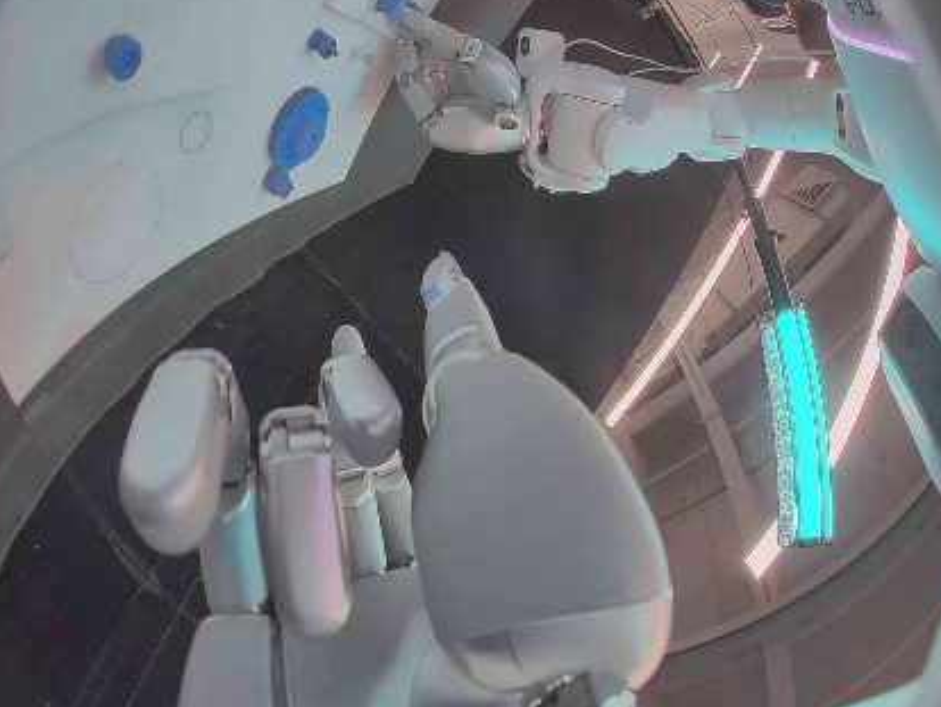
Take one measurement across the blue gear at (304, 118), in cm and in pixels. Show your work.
Real size ≈ 5.9 cm
Edge pixels: (280, 167), (318, 91)
Size in pixels = sqrt((318 - 280)^2 + (167 - 91)^2) = 85 px
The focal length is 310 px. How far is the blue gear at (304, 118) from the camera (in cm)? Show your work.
Depth = focal length * real size / size in pixels = 310 * 5.9 / 85 = 21.5 cm
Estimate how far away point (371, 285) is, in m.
1.016
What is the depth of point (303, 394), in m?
0.818
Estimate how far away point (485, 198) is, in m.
0.883
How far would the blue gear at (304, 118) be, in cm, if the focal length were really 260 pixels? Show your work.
Depth = focal length * real size / size in pixels = 260 * 5.9 / 85 = 18.0 cm
